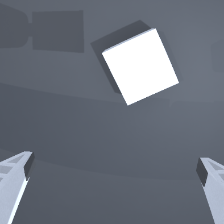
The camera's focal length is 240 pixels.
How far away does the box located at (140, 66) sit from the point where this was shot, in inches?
That's 10.0 inches.
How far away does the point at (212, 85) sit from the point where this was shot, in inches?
That's 11.6 inches.
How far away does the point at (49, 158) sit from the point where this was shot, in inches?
That's 13.6 inches.
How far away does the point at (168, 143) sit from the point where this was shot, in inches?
That's 12.9 inches.
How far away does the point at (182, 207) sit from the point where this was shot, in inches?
That's 14.4 inches.
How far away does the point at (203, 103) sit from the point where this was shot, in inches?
That's 12.0 inches.
